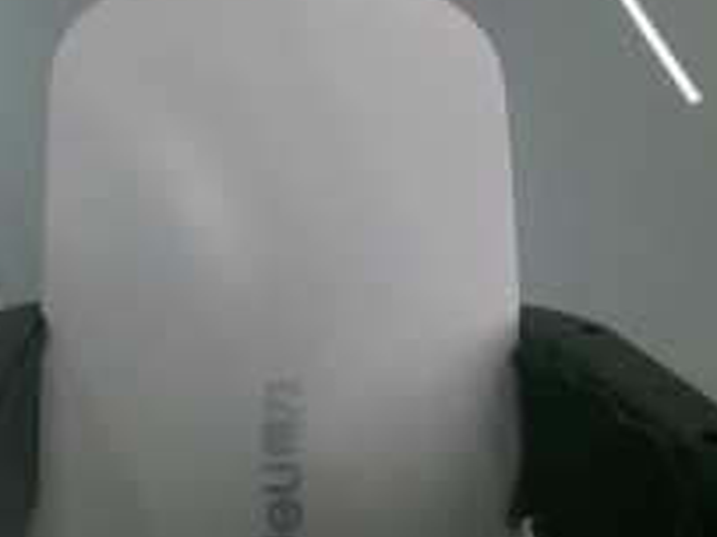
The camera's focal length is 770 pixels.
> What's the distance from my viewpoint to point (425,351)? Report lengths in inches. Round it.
I'd say 3 in.
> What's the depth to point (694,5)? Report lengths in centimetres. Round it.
The camera is 12 cm from point (694,5).
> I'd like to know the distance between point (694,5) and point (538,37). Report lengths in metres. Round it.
About 0.02 m.
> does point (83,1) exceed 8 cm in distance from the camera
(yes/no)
Yes
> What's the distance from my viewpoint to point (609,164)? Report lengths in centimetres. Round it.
Roughly 12 cm from the viewpoint.
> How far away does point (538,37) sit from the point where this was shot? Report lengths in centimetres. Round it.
Close to 13 cm.
